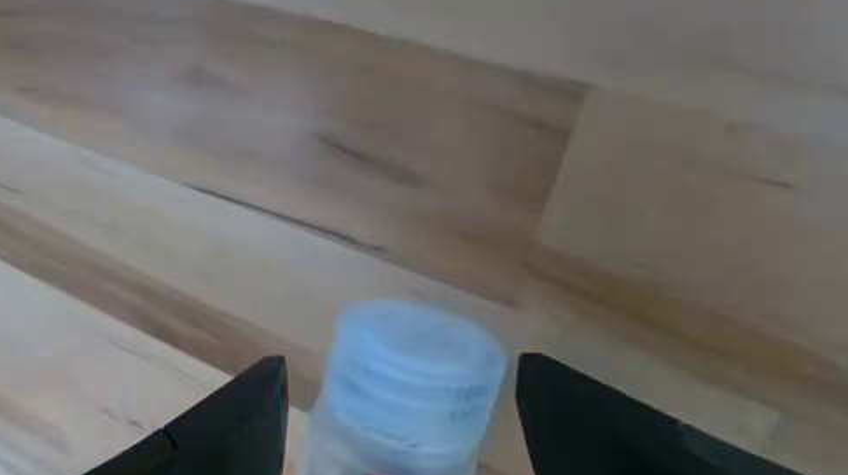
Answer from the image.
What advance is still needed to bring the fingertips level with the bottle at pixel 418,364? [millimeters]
7 millimeters
